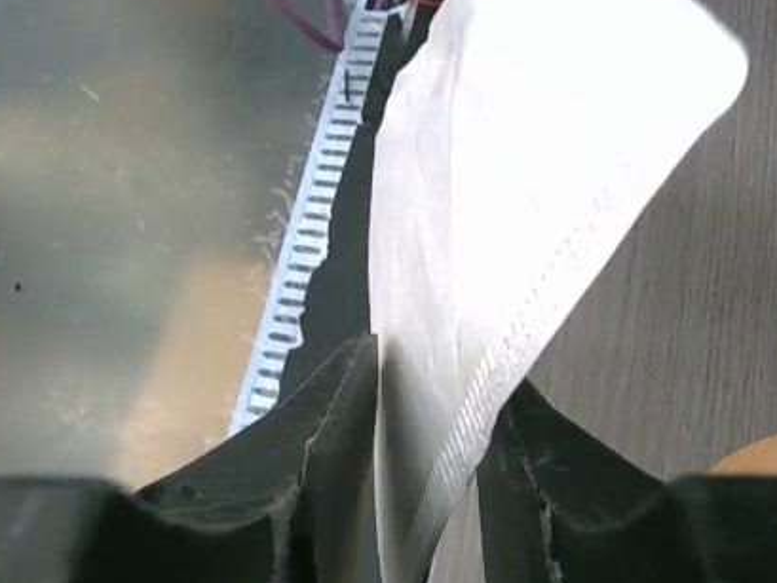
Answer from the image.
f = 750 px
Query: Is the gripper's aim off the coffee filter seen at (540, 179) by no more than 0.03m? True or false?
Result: false
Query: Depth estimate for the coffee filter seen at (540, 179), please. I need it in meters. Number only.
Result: 0.114
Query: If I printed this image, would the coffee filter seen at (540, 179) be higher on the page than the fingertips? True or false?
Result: true
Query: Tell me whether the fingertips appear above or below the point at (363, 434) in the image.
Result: above
